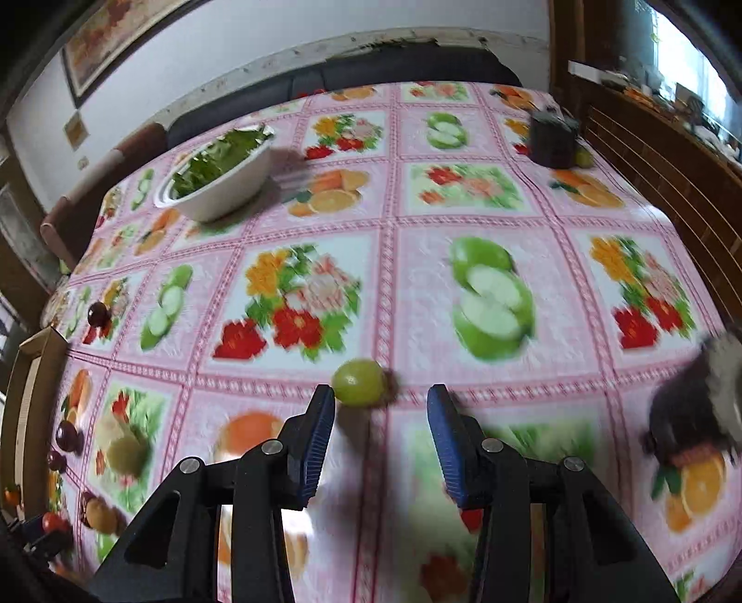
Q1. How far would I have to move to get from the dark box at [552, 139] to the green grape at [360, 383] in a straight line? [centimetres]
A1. roughly 29 centimetres

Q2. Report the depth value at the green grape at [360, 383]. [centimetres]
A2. Looks like 12 centimetres.

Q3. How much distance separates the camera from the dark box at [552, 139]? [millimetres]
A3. About 205 millimetres from the camera.

